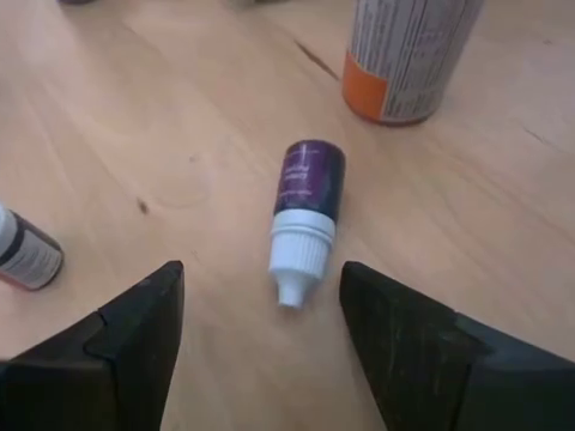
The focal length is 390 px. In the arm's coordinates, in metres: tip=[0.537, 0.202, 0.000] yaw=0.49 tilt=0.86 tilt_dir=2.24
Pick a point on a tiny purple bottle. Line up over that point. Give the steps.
Tiny purple bottle: pixel (303, 218)
Going straight down, the gripper lands at: (272, 281)
Error right in the picture ≈ 0.011 m
Error up in the picture ≈ 0.014 m
Picture right, in the arm's axes = (cos(yaw), sin(yaw)) = (cos(0.49), sin(0.49)) = (0.882, 0.471)
Picture up, in the arm's axes = (-sin(yaw), cos(yaw)) = (-0.471, 0.882)
Move = error right · picture right + error up · picture up = 0.011 · (0.882, 0.471) + 0.014 · (-0.471, 0.882) = (0.003, 0.018) m
Goal = tip + move = (0.537, 0.202) + (0.003, 0.018) = (0.540, 0.220) m
Length of the move = √(0.003² + 0.018²) = 0.018 m
Lined up before moving (within 0.02 m)? 0.018 < 0.02, so yes
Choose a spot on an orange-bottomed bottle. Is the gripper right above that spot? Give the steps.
Orange-bottomed bottle: pixel (405, 55)
Going straight down, the gripper lands at: (272, 281)
Error right in the picture ≈ 0.042 m
Error up in the picture ≈ 0.053 m
Picture right, in the arm's axes = (cos(yaw), sin(yaw)) = (cos(0.49), sin(0.49)) = (0.882, 0.471)
Picture up, in the arm's axes = (-sin(yaw), cos(yaw)) = (-0.471, 0.882)
Move = error right · picture right + error up · picture up = 0.042 · (0.882, 0.471) + 0.053 · (-0.471, 0.882) = (0.012, 0.067) m
Goal = tip + move = (0.537, 0.202) + (0.012, 0.067) = (0.549, 0.269) m
Length of the move = √(0.012² + 0.067²) = 0.068 m
Lined up (within 0.02 m)? 0.068 ≥ 0.02, so no
